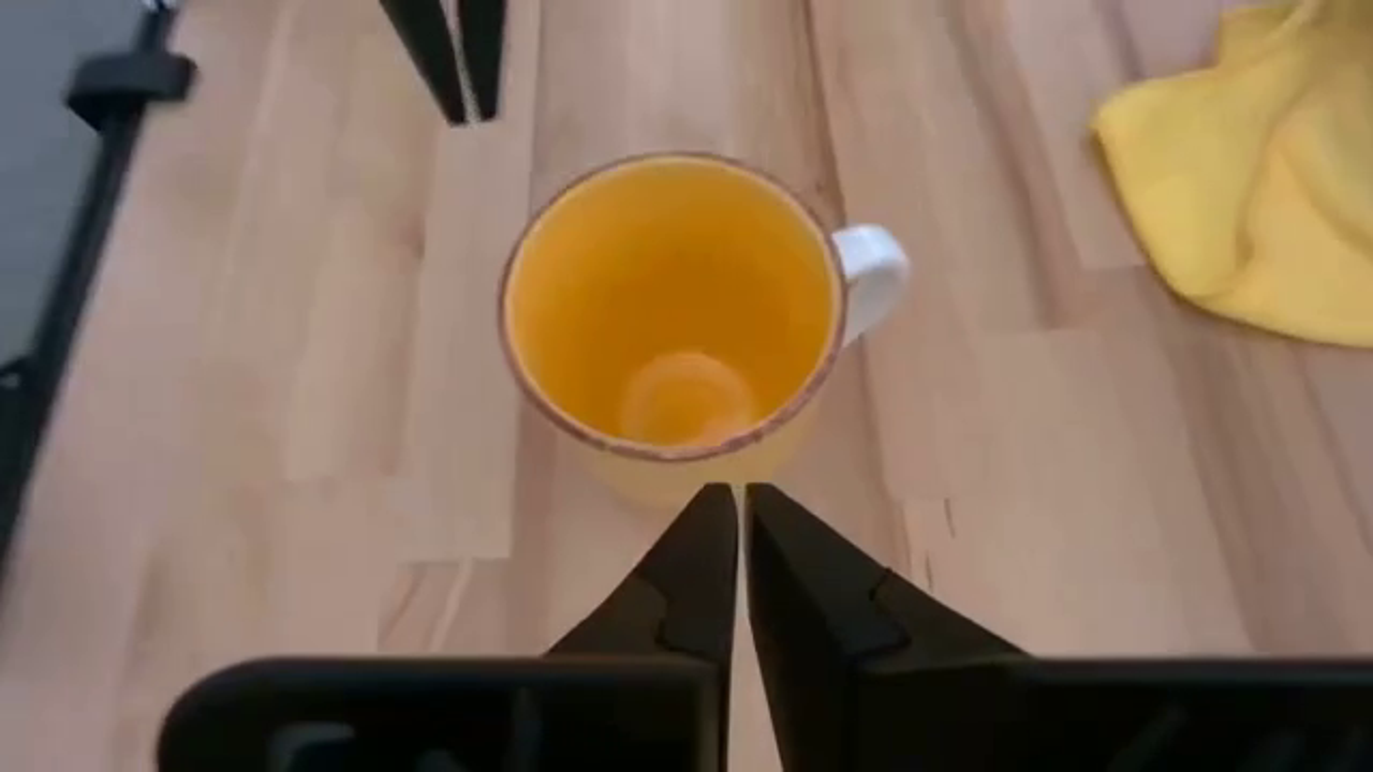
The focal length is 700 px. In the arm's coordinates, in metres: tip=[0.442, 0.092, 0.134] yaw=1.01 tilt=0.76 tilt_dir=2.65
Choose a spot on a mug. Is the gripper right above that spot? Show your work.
Mug: at (636, 256)
Spot straight below the gripper: (738, 606)
Offset right in the picture ≈ -0.029 m
Offset up in the picture ≈ 0.092 m
Picture right, in the arm's axes = (cos(yaw), sin(yaw)) = (cos(1.01), sin(1.01)) = (0.532, 0.847)
Picture up, in the arm's axes = (-sin(yaw), cos(yaw)) = (-0.847, 0.532)
Move = offset right · picture right + offset up · picture up = -0.029 · (0.532, 0.847) + 0.092 · (-0.847, 0.532) = (-0.093, 0.024) m
Goal = tip + move = (0.442, 0.092) + (-0.093, 0.024) = (0.349, 0.116) m
Distance to move = √((-0.093)² + 0.024²) = 0.096 m
Lined up (within 0.02 m)? 0.096 ≥ 0.02, so no
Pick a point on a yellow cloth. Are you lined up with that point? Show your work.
Yellow cloth: at (1236, 140)
Spot straight below the gripper: (738, 606)
Offset right in the picture ≈ 0.217 m
Offset up in the picture ≈ 0.190 m
Picture right, in the arm's axes = (cos(yaw), sin(yaw)) = (cos(1.01), sin(1.01)) = (0.532, 0.847)
Picture up, in the arm's axes = (-sin(yaw), cos(yaw)) = (-0.847, 0.532)
Move = offset right · picture right + offset up · picture up = 0.217 · (0.532, 0.847) + 0.190 · (-0.847, 0.532) = (-0.045, 0.285) m
Goal = tip + move = (0.442, 0.092) + (-0.045, 0.285) = (0.397, 0.377) m
Distance to move = √((-0.045)² + 0.285²) = 0.289 m
Lined up (within 0.02 m)? 0.289 ≥ 0.02, so no
